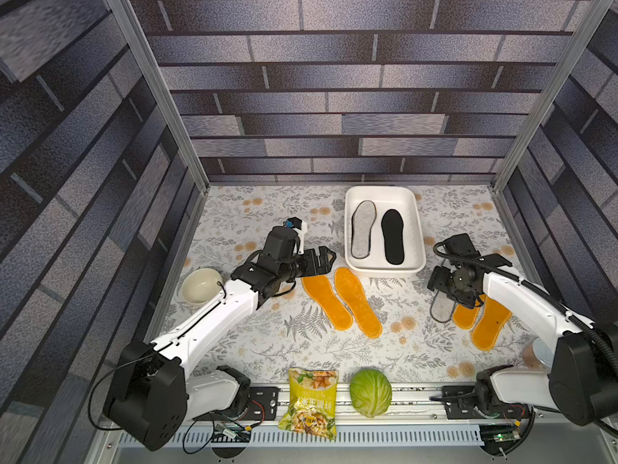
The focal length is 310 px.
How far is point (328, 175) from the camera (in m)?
1.258
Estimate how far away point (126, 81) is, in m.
0.822
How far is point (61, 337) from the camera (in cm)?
62.4
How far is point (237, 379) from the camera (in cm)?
65.5
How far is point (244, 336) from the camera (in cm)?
86.5
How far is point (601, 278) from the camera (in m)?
0.784
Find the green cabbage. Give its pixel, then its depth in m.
(370, 392), 0.704 m
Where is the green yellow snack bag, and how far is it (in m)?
(312, 392), 0.730 m
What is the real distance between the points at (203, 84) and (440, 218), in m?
0.914
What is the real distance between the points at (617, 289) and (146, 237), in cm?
125.2
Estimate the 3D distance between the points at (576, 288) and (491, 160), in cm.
53.9
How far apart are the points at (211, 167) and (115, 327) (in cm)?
64.1
